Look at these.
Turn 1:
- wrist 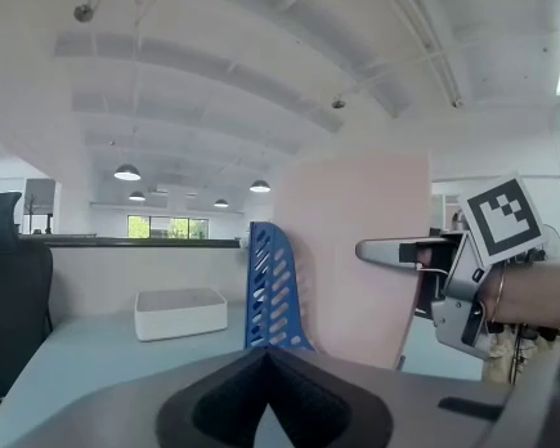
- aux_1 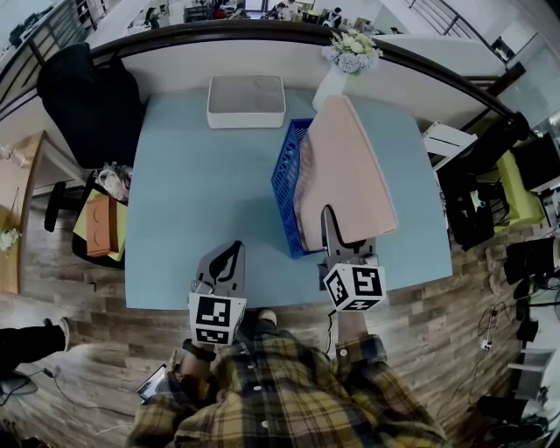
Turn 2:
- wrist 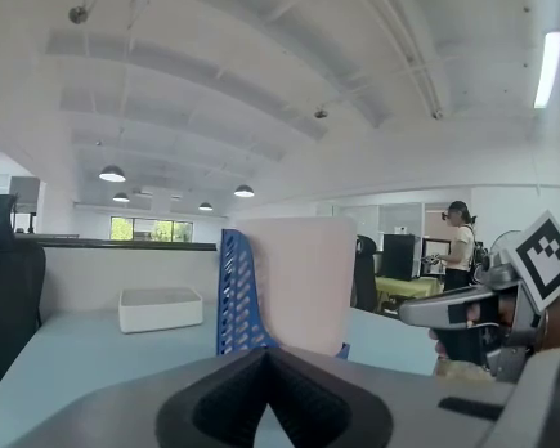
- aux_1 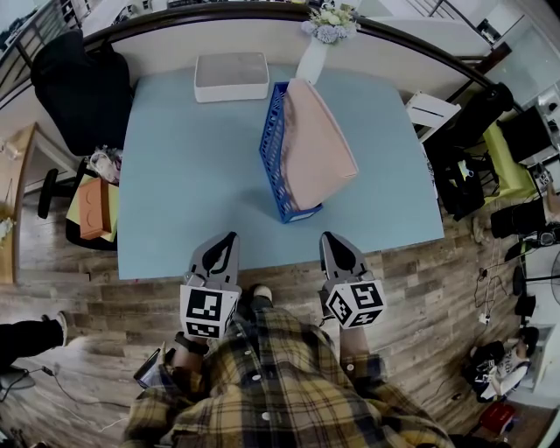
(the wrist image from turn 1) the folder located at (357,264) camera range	0.24 m
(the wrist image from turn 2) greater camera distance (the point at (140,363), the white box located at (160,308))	The white box located at (160,308)
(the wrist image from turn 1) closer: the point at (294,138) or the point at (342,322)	The point at (342,322)
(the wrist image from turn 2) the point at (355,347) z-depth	0.49 m
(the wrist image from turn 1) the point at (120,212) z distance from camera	4.53 m
